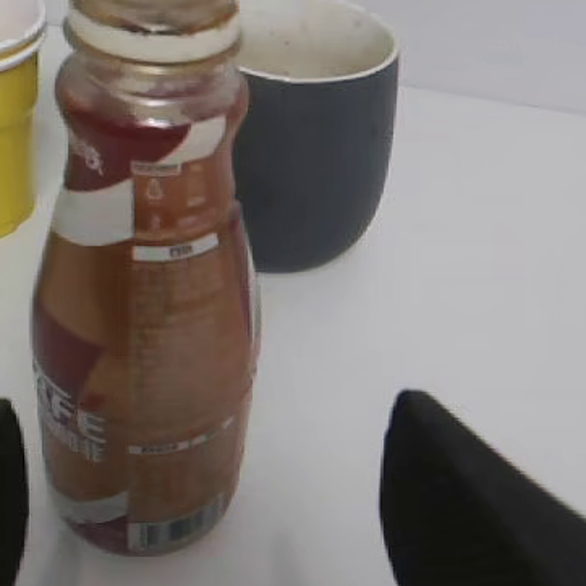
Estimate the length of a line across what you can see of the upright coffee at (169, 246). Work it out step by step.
Physical span ~ 4.4 cm
Edges: (46, 246), (250, 246)
Span in the image = 250 - 46 = 204 px
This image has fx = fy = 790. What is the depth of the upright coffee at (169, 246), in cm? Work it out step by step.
Depth = focal length * physical span / span in the image = 790 * 4.4 / 204 = 17.0 cm
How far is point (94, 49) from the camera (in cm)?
13.4
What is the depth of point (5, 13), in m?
0.30
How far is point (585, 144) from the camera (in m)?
0.41
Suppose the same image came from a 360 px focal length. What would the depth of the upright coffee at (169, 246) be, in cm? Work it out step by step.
Depth = focal length * physical span / span in the image = 360 * 4.4 / 204 = 7.8 cm
